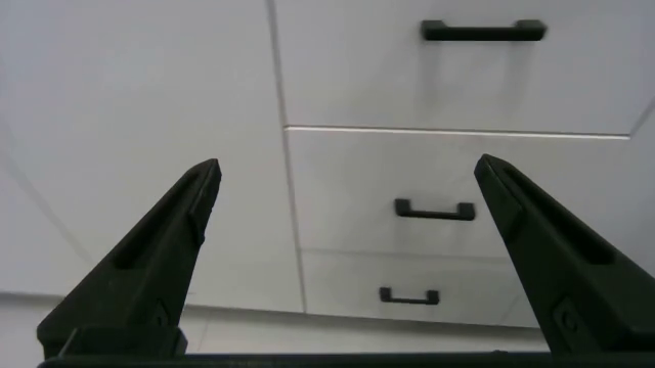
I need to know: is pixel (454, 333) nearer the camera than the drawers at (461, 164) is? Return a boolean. false
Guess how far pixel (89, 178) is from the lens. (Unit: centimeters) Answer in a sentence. Pixel (89, 178) is at a depth of 45.7 centimeters.
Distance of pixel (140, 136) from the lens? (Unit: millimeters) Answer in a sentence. From where the picture was taken, pixel (140, 136) is about 407 millimeters away.
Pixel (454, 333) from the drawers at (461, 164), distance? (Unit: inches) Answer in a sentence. distance from pixel (454, 333) to the drawers at (461, 164) is roughly 17.3 inches
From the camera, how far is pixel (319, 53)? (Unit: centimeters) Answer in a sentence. The distance between the lens and pixel (319, 53) is 32.9 centimeters.
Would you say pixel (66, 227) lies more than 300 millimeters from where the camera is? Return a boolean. true
